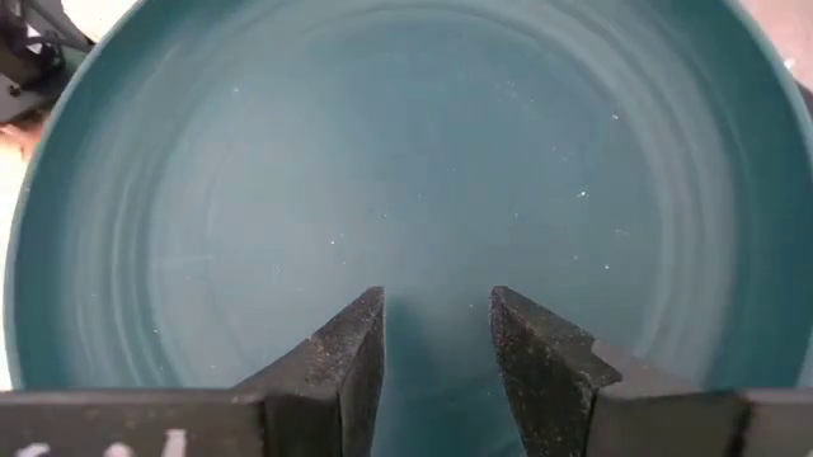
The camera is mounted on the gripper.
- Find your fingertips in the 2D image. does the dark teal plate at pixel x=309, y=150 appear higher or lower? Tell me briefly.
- In the 2D image, the dark teal plate at pixel x=309, y=150 appears higher than the fingertips.
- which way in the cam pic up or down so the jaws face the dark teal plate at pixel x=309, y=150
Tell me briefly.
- Up, in the camera frame.
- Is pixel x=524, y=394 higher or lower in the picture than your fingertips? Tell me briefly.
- In the picture, pixel x=524, y=394 appears lower than the fingertips.
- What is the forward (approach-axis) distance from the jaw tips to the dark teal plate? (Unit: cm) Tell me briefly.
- Approx. 6 cm.
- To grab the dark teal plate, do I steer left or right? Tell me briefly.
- That's left.
